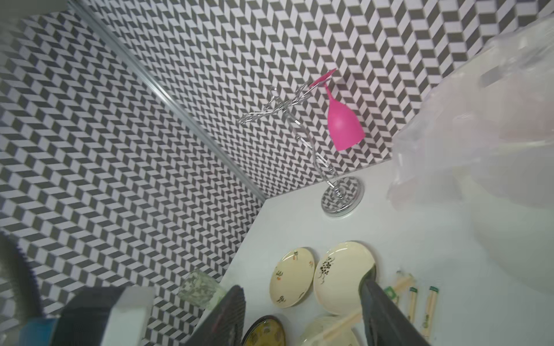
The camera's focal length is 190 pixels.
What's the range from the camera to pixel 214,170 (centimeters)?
88.7 centimeters
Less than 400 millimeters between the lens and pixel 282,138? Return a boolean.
false
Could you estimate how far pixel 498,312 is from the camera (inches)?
10.1 inches
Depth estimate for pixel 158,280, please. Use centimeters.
64.7 centimeters
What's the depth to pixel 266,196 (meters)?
0.986 meters
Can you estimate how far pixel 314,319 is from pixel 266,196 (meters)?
0.652 meters
